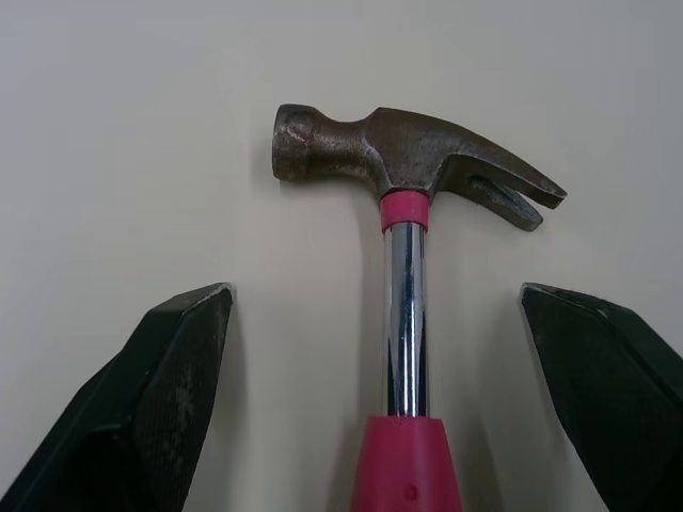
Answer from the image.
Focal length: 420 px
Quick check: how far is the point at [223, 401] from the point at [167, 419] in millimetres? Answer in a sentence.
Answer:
The real-world distance between the point at [223, 401] and the point at [167, 419] is approximately 32 millimetres.
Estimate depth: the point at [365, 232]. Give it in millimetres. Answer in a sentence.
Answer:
The camera is separated from the point at [365, 232] by 114 millimetres.
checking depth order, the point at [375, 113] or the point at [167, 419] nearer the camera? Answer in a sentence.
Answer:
Between the point at [375, 113] and the point at [167, 419], the one more in the foreground is the point at [167, 419].
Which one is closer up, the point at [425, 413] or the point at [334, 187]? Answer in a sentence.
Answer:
Between the point at [425, 413] and the point at [334, 187], the one that comes first in depth is the point at [425, 413].
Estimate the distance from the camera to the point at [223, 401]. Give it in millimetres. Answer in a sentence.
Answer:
In this image, the depth of the point at [223, 401] is roughly 95 millimetres.
